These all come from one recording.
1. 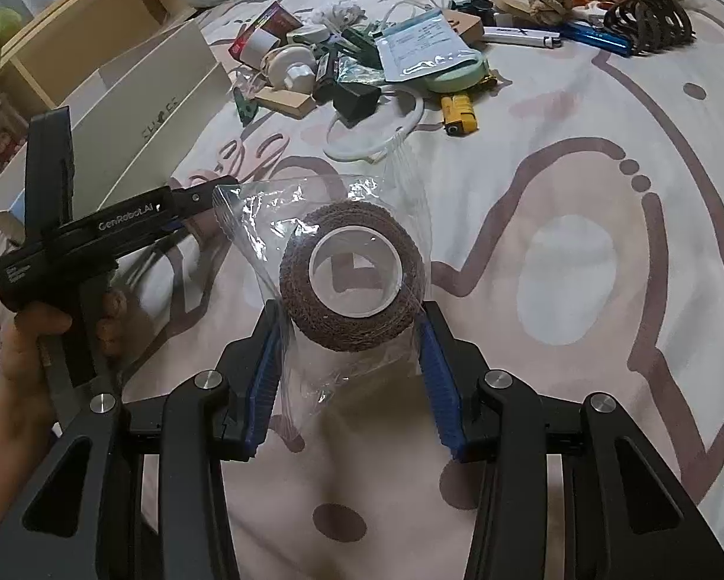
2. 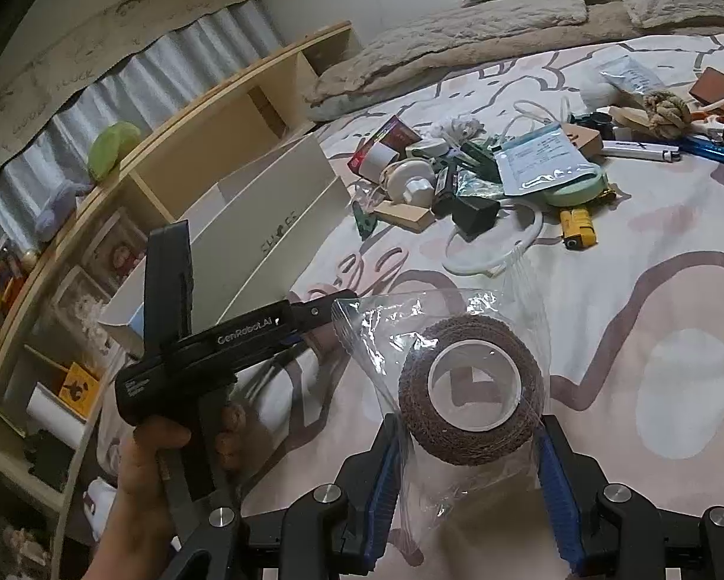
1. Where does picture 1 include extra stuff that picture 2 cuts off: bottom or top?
bottom
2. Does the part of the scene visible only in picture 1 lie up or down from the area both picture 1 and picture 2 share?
down
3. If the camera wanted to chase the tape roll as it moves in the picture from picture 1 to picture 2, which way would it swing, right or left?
right
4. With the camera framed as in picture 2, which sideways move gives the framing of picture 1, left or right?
right
